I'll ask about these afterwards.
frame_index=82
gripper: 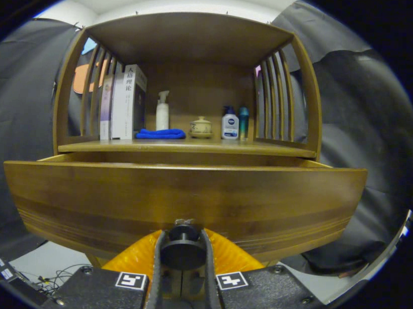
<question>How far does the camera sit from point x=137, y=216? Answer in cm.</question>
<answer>13 cm</answer>
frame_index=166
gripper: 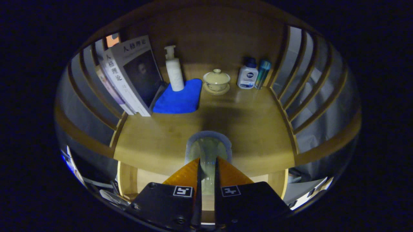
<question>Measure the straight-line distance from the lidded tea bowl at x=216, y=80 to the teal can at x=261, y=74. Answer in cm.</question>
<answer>17 cm</answer>
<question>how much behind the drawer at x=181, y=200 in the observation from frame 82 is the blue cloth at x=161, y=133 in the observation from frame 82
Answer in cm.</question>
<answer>39 cm</answer>
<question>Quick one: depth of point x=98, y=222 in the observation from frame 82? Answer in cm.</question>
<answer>12 cm</answer>
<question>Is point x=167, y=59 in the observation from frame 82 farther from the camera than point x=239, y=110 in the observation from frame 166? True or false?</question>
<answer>true</answer>
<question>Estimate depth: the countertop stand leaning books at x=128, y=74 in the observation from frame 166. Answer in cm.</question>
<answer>16 cm</answer>
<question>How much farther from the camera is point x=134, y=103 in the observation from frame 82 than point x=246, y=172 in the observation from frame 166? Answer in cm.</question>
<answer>26 cm</answer>
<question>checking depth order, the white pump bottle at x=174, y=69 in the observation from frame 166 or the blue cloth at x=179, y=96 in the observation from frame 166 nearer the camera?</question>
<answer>the white pump bottle</answer>
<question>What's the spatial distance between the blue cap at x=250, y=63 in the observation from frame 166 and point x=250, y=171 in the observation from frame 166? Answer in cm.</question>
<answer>35 cm</answer>
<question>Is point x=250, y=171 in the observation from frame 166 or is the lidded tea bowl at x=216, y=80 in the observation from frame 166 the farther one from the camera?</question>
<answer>the lidded tea bowl at x=216, y=80 in the observation from frame 166</answer>
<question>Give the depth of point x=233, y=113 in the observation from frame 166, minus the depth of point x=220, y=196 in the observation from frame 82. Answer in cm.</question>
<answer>17 cm</answer>
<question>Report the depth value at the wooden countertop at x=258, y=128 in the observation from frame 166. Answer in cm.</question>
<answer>27 cm</answer>
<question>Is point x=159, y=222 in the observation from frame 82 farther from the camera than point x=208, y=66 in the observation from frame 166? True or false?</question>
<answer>false</answer>
